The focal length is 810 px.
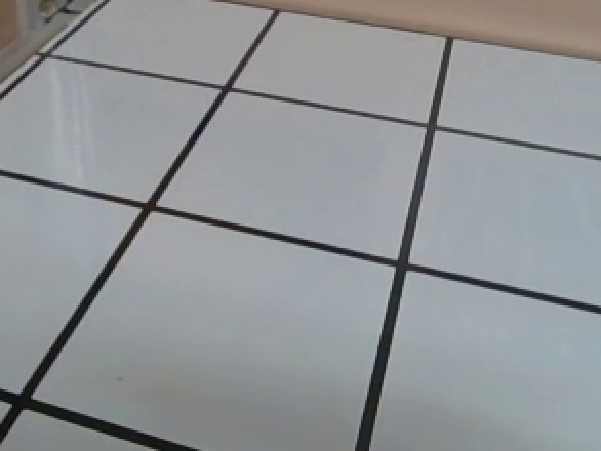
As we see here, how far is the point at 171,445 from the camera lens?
0.235m

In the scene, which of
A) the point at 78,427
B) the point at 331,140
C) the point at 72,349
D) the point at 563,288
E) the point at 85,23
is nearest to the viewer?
the point at 78,427

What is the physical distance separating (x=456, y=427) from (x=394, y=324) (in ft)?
0.138

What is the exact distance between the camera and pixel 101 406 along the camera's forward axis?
24.3 cm

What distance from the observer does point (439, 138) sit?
37.5cm

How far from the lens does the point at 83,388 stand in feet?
0.811

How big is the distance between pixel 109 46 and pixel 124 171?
116 mm

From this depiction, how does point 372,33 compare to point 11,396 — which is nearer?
point 11,396

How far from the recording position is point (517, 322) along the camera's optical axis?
0.287 meters

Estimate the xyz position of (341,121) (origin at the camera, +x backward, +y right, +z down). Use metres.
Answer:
(-0.380, 0.019, -0.049)

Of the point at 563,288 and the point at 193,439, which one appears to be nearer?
the point at 193,439

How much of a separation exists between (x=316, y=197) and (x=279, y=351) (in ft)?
0.278

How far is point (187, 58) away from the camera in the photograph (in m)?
0.417

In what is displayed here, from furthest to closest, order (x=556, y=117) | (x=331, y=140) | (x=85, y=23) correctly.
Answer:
(x=85, y=23) → (x=556, y=117) → (x=331, y=140)

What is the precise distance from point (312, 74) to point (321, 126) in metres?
0.048

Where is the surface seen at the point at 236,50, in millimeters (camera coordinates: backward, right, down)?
(-430, -34, -94)

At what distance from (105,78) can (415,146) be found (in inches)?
6.13

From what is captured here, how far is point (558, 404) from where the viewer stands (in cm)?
26.1

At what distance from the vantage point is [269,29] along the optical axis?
45.1cm

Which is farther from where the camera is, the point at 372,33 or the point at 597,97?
the point at 372,33

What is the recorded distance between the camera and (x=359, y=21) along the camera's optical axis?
0.515 m

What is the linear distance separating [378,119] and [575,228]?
0.102 meters

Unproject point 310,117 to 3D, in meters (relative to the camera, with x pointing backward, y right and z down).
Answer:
(-0.380, 0.004, -0.051)
